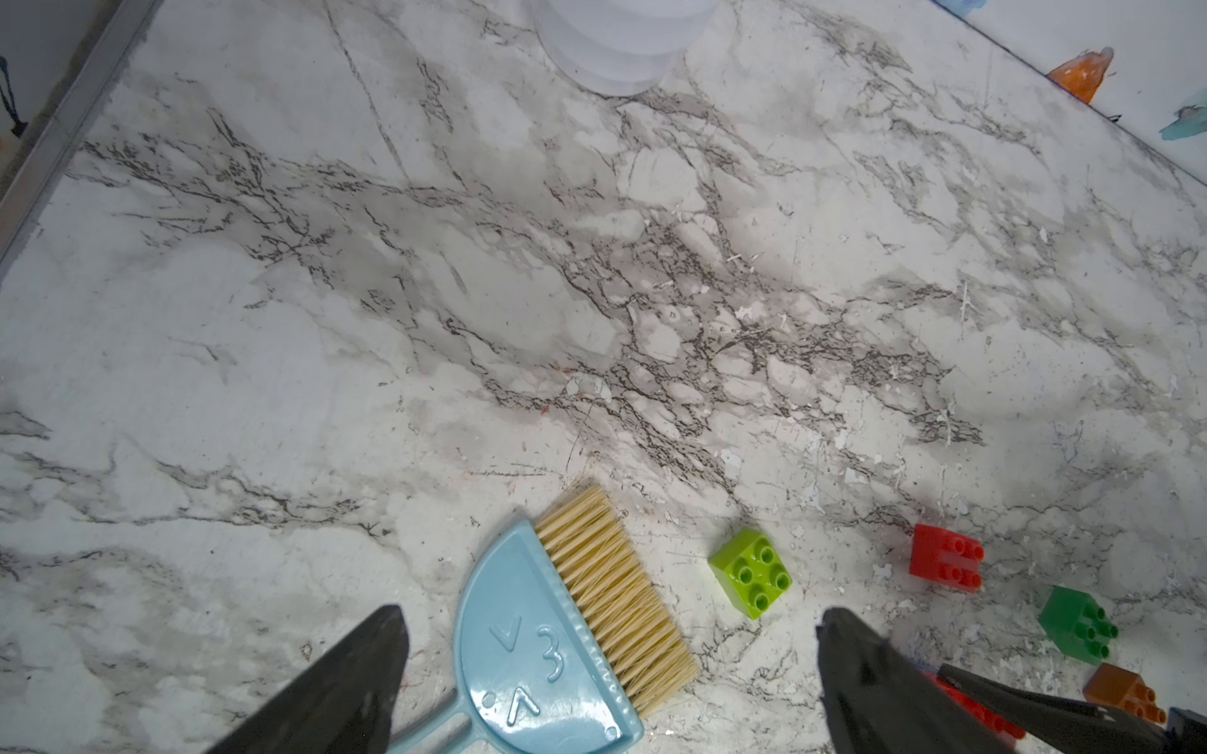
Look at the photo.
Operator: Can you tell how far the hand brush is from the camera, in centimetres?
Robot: ~21.6 cm.
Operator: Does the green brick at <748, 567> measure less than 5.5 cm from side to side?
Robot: Yes.
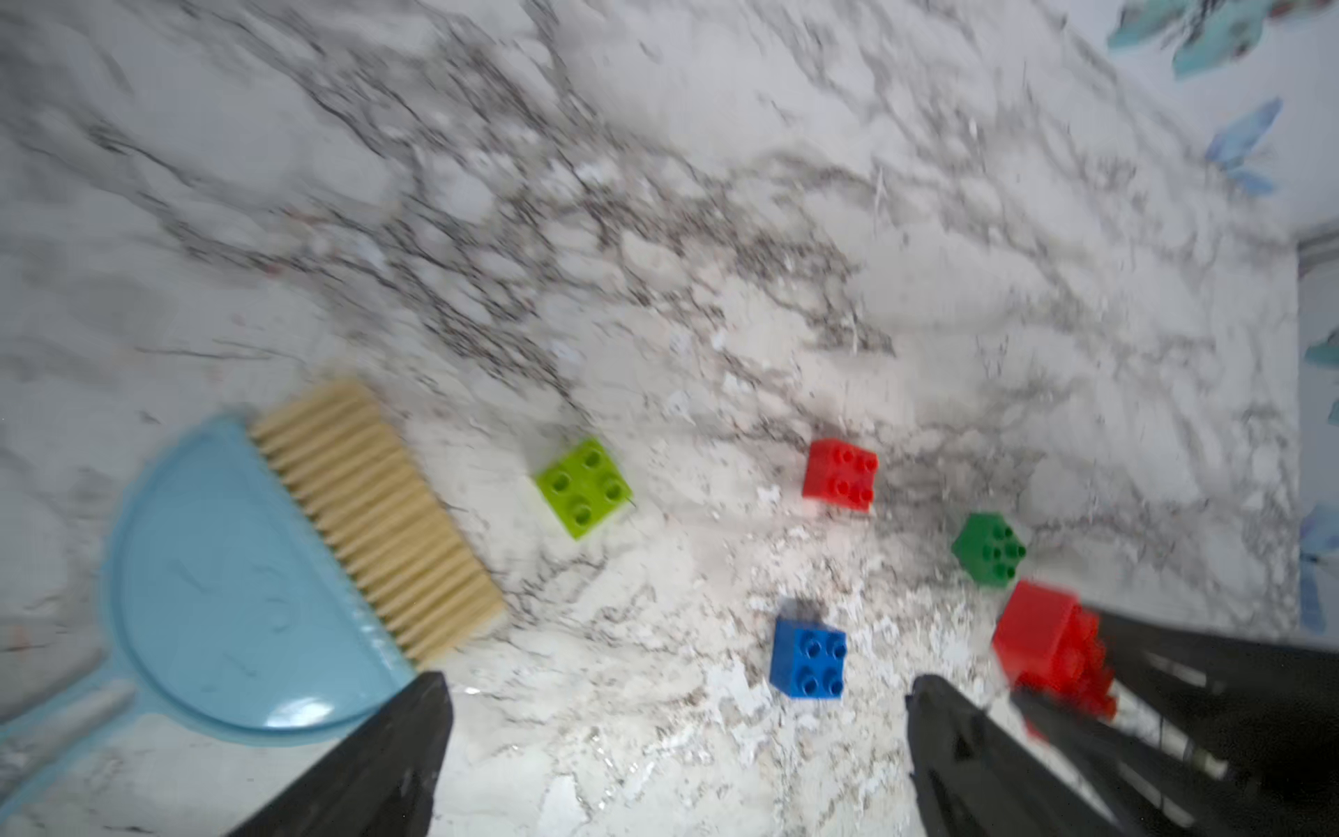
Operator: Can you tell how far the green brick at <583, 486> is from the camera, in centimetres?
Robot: ~20.6 cm.
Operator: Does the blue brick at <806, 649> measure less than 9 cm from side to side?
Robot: Yes.
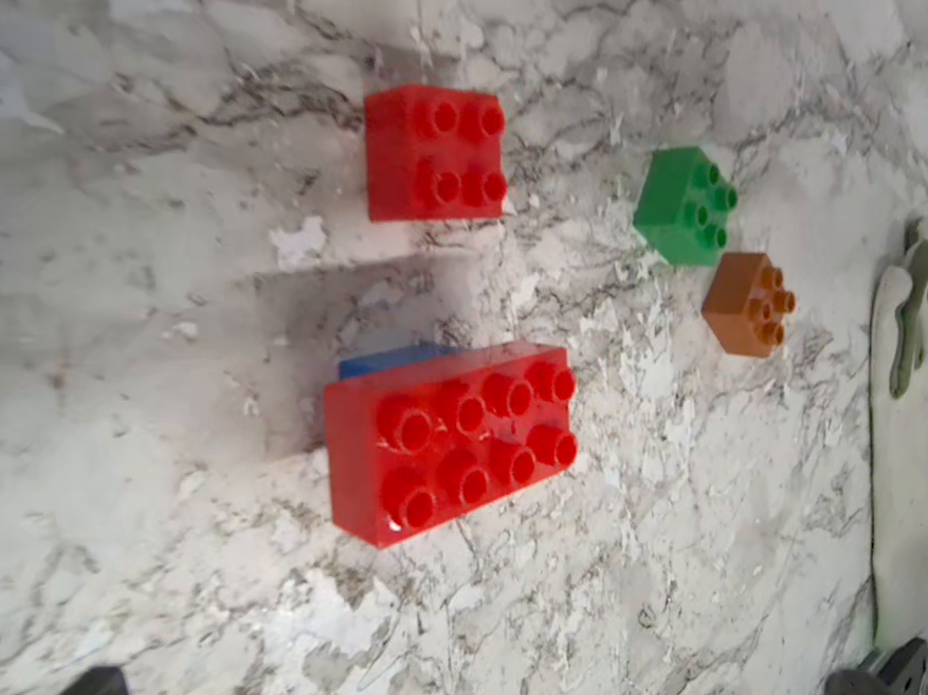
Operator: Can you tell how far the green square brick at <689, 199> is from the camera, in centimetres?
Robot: ~26.4 cm.
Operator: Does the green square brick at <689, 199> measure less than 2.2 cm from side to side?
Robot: No.
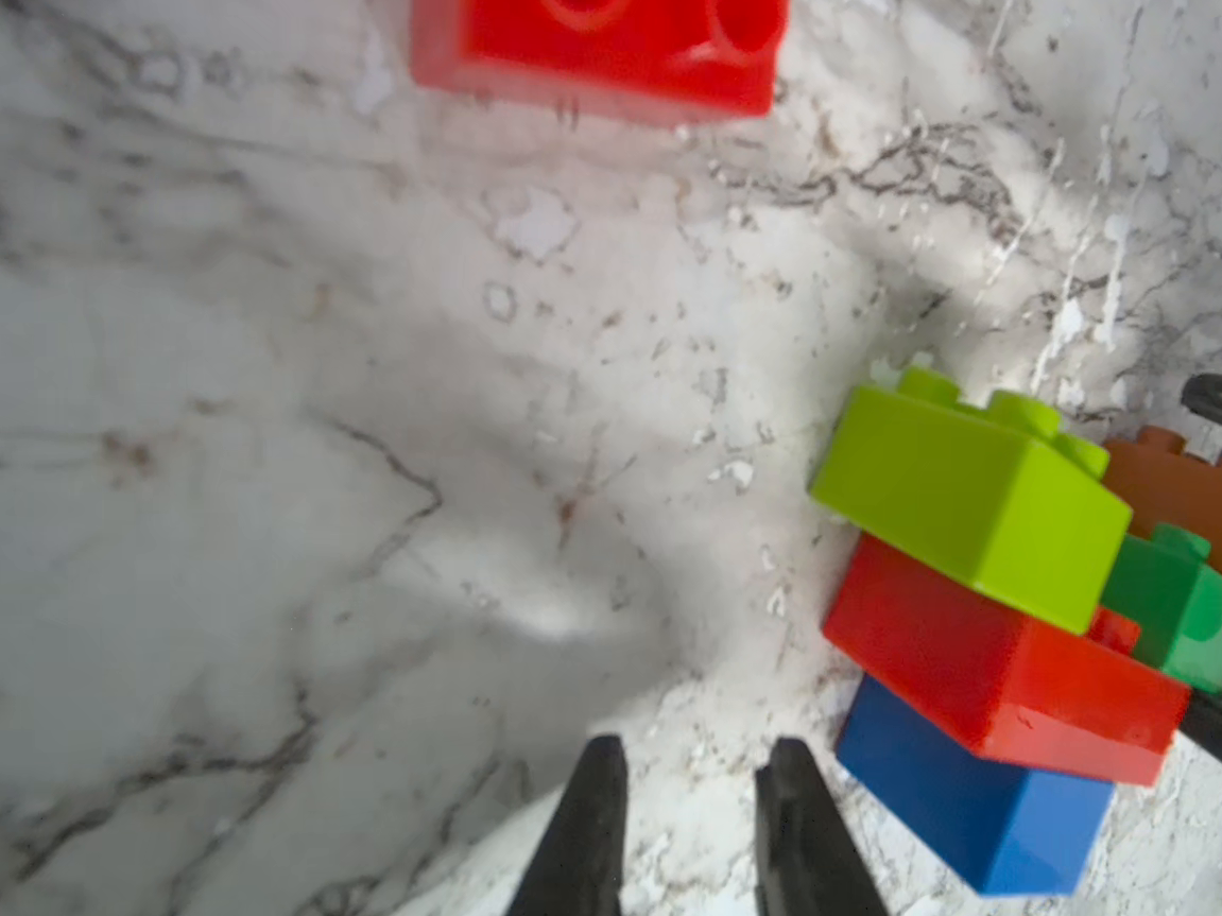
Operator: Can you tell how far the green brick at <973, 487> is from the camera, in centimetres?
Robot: ~9.1 cm.
